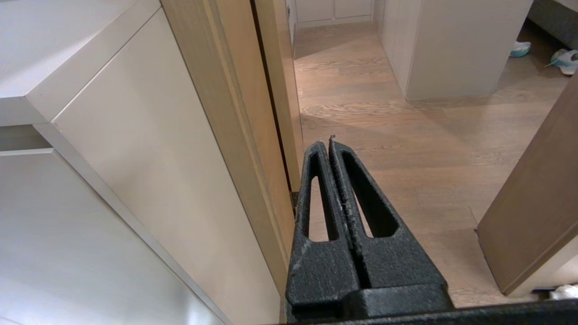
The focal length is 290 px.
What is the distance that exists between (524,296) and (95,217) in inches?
42.09

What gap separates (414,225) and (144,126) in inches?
38.27

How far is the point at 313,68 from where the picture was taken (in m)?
1.723

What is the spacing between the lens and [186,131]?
0.315 m

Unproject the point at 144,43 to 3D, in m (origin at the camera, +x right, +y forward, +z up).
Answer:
(-0.125, 0.246, 0.103)

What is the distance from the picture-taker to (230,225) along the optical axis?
44.6 centimetres

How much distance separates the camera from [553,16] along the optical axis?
1505 millimetres

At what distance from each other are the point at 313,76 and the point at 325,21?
0.732m

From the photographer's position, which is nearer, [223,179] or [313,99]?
[223,179]

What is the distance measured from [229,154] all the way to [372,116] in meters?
1.120

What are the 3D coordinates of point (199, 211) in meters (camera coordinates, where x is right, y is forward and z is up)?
(-0.110, 0.352, -0.058)

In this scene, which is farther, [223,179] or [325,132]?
[325,132]

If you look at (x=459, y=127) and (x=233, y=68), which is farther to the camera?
(x=459, y=127)

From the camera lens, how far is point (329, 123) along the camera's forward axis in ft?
4.573

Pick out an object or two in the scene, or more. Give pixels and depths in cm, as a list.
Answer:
- wooden floor (406, 149): 123.6 cm

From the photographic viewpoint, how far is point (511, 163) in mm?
1134

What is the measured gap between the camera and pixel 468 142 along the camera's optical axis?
4.014ft

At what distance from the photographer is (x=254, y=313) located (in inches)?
22.71
